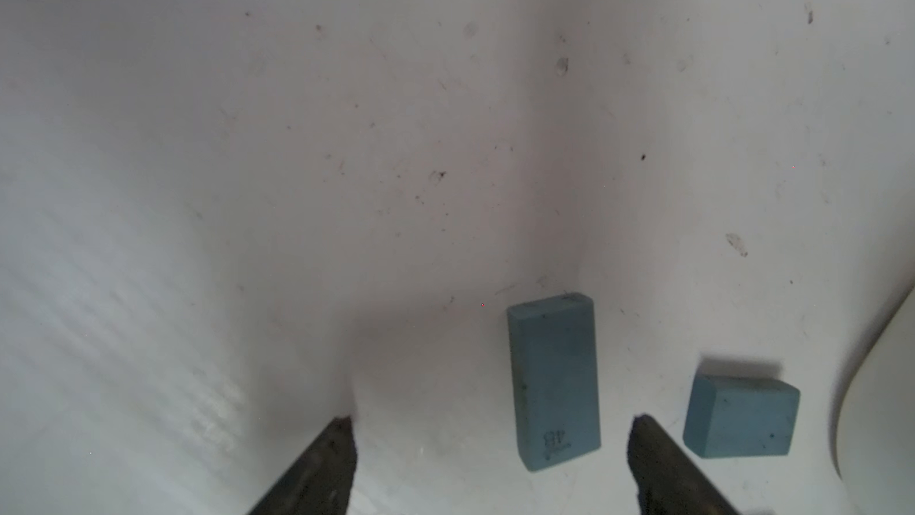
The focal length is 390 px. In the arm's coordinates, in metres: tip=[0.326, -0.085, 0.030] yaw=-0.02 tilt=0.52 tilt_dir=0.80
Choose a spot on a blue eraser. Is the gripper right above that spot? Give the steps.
Blue eraser: pixel (554, 378)
Where the gripper would land: (462, 393)
Error right in the picture ≈ 0.024 m
Error up in the picture ≈ 0.004 m
Picture right, in the arm's axes = (cos(yaw), sin(yaw)) = (cos(-0.02), sin(-0.02)) = (1.000, -0.020)
Picture up, in the arm's axes = (-sin(yaw), cos(yaw)) = (0.020, 1.000)
Move = error right × picture right + error up × picture up = 0.024 × (1.000, -0.020) + 0.004 × (0.020, 1.000) = (0.024, 0.004) m
Target = tip + move = (0.326, -0.085) + (0.024, 0.004) = (0.350, -0.081) m
Distance to move = √(0.024² + 0.004²) = 0.024 m
Lined up (within 0.02 m)? 0.024 ≥ 0.02, so no
